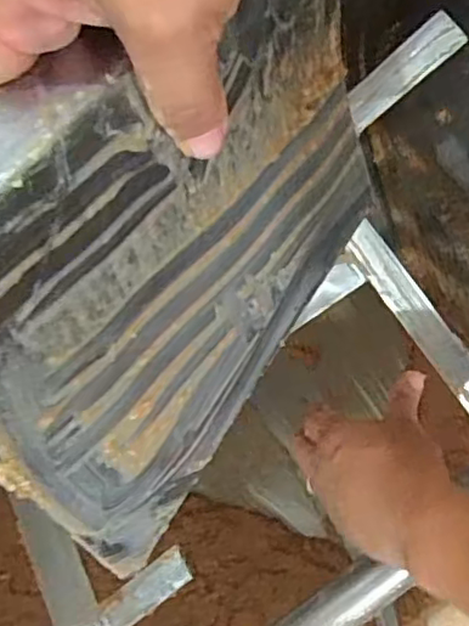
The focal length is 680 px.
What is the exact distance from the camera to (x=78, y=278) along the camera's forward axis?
0.189m

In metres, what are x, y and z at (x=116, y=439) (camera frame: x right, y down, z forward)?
(-0.039, 0.041, 0.228)

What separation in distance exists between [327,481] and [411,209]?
13.47 inches

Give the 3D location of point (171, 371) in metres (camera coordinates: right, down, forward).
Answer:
(-0.022, 0.020, 0.244)

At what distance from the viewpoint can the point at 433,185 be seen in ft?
1.946

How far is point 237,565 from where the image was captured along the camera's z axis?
2.384 feet

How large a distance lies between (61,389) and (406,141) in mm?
468

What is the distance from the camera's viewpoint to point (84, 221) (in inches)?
7.13

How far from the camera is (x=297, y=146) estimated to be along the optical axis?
278 mm

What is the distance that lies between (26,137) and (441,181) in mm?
480

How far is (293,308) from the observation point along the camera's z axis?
299 millimetres

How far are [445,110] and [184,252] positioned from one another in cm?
35.3

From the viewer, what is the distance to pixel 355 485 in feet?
1.301

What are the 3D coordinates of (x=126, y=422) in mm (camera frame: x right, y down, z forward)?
(-36, 36, 231)

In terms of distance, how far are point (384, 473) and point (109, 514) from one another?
0.196 meters

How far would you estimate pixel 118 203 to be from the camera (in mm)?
191

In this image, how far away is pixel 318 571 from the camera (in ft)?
2.400
